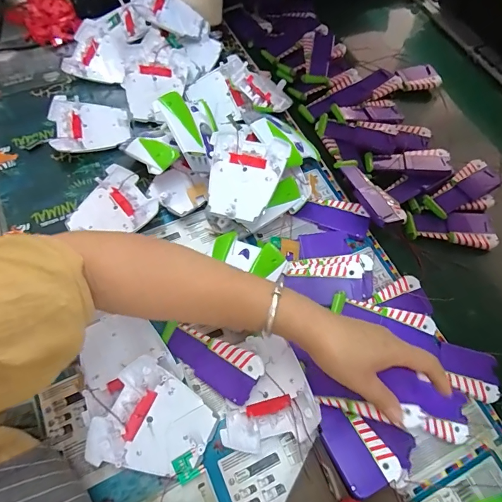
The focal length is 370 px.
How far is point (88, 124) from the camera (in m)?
0.534
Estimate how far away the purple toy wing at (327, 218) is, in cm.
50.3
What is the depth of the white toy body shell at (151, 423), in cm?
37.2
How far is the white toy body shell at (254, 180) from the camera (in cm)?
46.4
